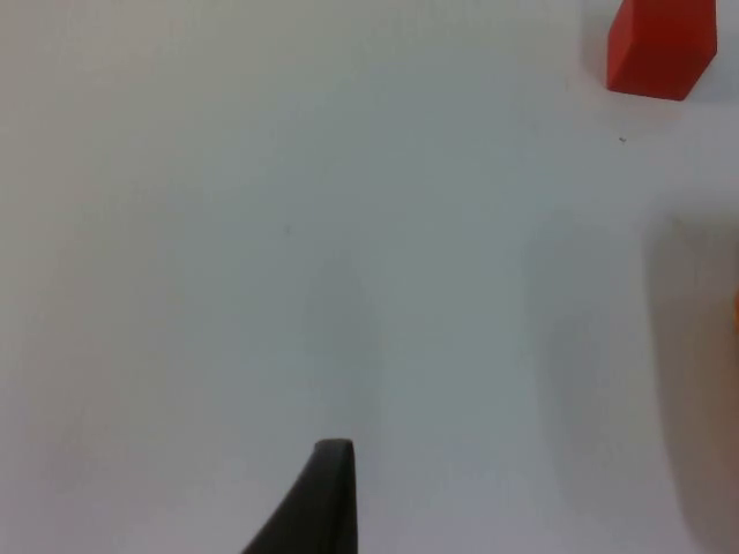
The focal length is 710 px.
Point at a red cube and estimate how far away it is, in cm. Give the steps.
Position in the image: (661, 46)
Endpoints: (607, 50), (716, 50)
Size in the image = 716 − 607 = 109 px
Real size ≈ 6.8 cm
Distance from the camera = focal length × real size ÷ size in the image = 710 × 6.8 ÷ 109 = 44.3 cm
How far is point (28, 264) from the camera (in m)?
0.404
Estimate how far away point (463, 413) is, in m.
0.377
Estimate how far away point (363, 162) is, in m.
0.434
